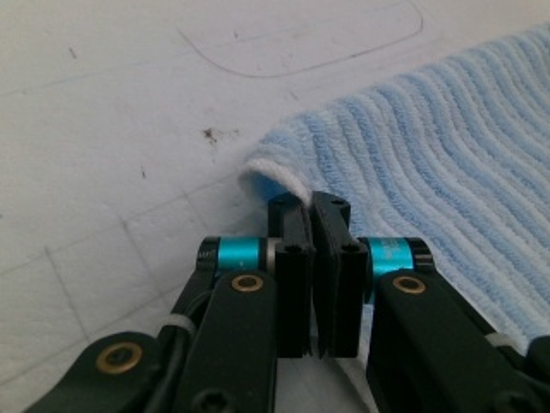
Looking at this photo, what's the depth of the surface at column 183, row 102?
0.134 meters
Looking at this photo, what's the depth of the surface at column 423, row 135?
0.154 meters
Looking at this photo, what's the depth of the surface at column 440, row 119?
0.160 meters
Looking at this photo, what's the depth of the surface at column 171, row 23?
0.154 meters
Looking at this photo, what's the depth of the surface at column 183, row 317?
0.068 meters
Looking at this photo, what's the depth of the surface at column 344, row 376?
0.090 meters
